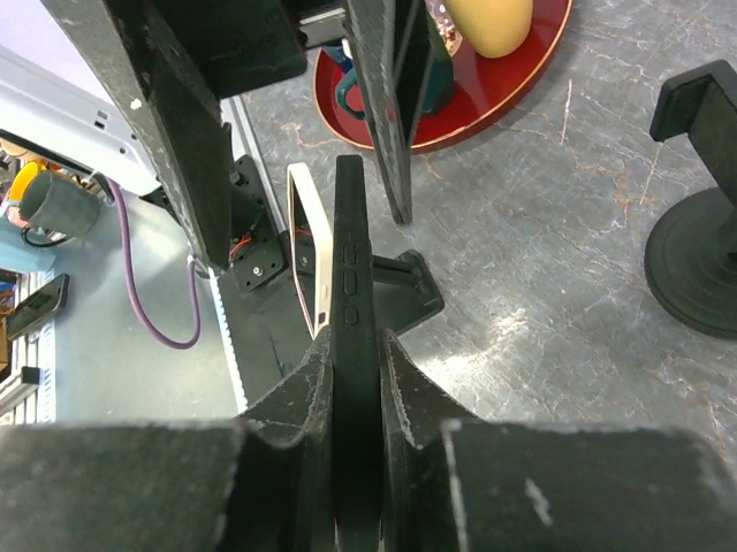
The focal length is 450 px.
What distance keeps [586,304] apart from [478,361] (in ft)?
0.32

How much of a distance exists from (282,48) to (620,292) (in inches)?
12.04

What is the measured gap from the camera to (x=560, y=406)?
0.34m

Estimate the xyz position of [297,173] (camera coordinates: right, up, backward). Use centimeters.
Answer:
(-4.5, 6.7, -29.1)

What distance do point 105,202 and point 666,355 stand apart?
2.750ft

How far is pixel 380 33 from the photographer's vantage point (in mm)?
120

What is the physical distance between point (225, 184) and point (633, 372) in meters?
0.31

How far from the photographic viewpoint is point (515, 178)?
1.373 feet

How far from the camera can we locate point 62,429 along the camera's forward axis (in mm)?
35

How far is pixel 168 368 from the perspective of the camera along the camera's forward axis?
57.2 cm

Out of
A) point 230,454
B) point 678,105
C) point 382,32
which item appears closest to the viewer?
point 230,454

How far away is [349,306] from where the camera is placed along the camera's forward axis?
12.3 centimetres

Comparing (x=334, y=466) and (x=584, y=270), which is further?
(x=584, y=270)

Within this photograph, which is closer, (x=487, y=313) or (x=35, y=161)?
(x=487, y=313)

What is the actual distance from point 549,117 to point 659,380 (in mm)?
248

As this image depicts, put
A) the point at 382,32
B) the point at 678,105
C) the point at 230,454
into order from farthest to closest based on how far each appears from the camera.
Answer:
the point at 678,105 > the point at 382,32 > the point at 230,454

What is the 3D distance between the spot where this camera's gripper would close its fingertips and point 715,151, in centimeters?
17.4

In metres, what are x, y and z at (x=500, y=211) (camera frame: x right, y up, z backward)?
(0.124, 0.061, -0.416)

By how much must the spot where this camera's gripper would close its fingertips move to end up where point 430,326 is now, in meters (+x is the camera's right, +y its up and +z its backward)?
(0.061, -0.025, -0.268)

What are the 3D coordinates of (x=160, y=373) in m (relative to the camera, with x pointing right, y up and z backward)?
(-0.265, -0.124, -0.576)

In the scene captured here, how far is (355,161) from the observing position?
18.9cm

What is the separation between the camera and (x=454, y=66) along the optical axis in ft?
1.61

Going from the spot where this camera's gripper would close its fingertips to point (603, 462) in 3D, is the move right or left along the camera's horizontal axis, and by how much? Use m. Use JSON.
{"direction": "right", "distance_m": 0.019}

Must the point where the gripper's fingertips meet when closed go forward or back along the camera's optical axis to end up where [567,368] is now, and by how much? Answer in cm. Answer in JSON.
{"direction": "forward", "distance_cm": 20.1}

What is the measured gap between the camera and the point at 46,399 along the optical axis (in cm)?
69.1

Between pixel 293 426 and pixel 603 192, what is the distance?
14.93 inches
